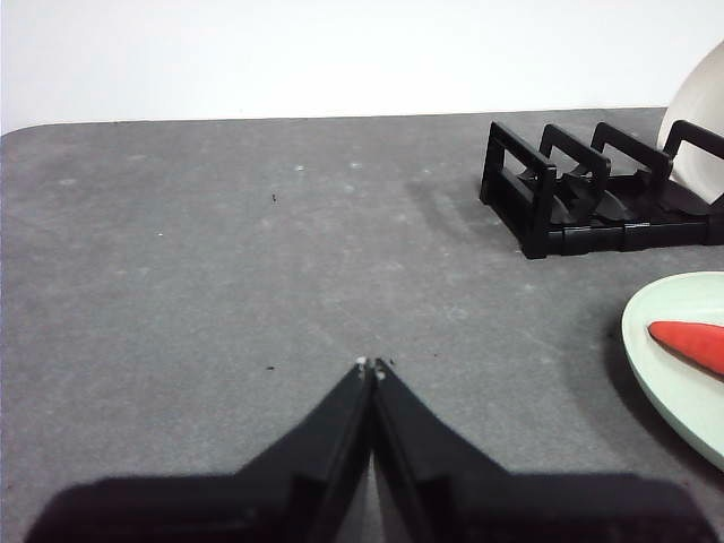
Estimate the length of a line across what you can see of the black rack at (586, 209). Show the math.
Real size ≈ 18.7 cm
Edge pixels: (481, 191), (685, 188)
Apparent size = sqrt((685 - 481)^2 + (191 - 188)^2) = 204 px
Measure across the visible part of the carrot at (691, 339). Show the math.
Real size ≈ 2.3 cm
Edge pixels: (683, 356), (700, 322)
Apparent size = sqrt((700 - 683)^2 + (356 - 322)^2) = 38 px
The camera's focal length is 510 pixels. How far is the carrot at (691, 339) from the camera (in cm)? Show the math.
Distance from the camera = focal length * real size / apparent size = 510 * 2.3 / 38 = 30.9 cm
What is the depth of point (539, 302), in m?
0.37
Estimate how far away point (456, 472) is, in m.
0.08
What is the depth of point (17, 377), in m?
0.30
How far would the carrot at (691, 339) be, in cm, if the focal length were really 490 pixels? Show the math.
Distance from the camera = focal length * real size / apparent size = 490 * 2.3 / 38 = 29.7 cm
